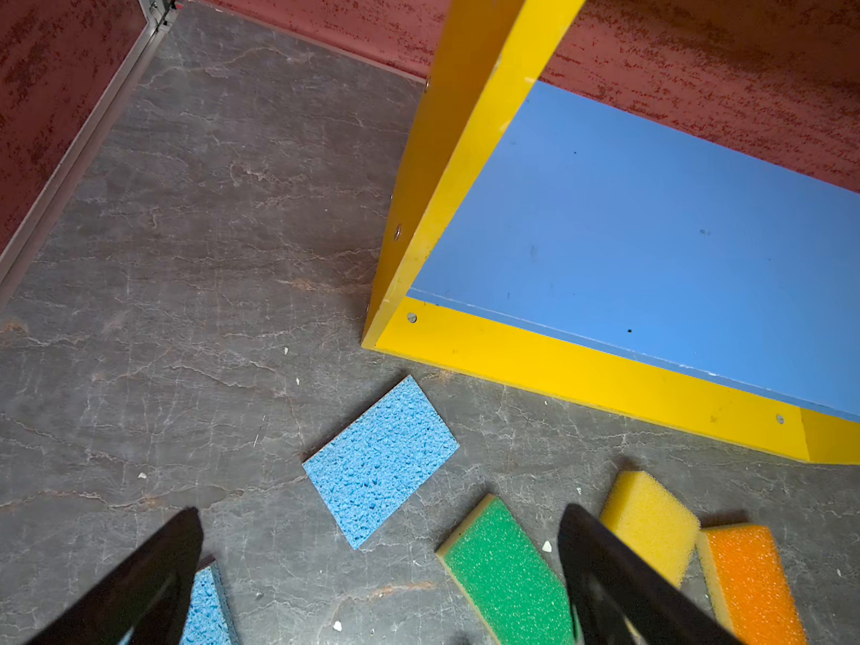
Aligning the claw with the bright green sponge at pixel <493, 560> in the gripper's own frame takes 93 mm to the right and 211 mm down.
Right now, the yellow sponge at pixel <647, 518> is 353 mm from the gripper tips.
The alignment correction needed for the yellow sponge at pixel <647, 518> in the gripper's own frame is 241 mm to the right and 208 mm down.
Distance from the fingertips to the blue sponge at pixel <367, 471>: 224 mm.
